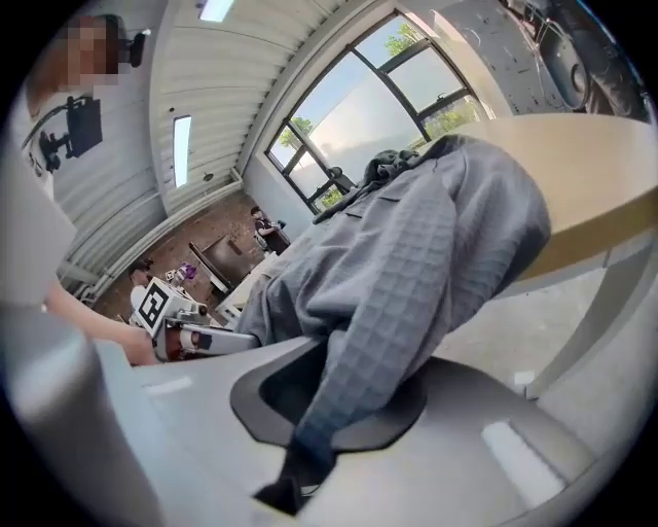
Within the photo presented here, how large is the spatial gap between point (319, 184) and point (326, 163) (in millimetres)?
468

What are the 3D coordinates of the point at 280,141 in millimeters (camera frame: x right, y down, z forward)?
(-1086, -2384, 2588)

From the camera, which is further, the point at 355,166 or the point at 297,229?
the point at 297,229

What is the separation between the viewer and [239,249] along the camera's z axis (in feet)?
4.923

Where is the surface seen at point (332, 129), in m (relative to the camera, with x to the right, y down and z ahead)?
(-0.023, -2.154, 2.112)

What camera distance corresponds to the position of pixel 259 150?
2.631 metres

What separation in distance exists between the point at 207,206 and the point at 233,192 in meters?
0.761

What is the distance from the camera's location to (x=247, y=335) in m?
0.165

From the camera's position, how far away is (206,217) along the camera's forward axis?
2.722 meters

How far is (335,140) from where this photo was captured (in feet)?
7.306

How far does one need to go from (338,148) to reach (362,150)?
0.417 meters

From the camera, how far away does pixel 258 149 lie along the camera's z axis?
2.575 meters

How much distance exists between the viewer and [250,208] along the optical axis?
3461mm

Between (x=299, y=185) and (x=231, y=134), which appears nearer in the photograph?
(x=231, y=134)

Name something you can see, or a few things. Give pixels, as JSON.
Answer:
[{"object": "fabric", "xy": [411, 269]}]

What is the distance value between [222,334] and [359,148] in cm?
281.8

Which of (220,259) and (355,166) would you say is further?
(355,166)

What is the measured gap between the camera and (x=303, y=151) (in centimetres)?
255.0
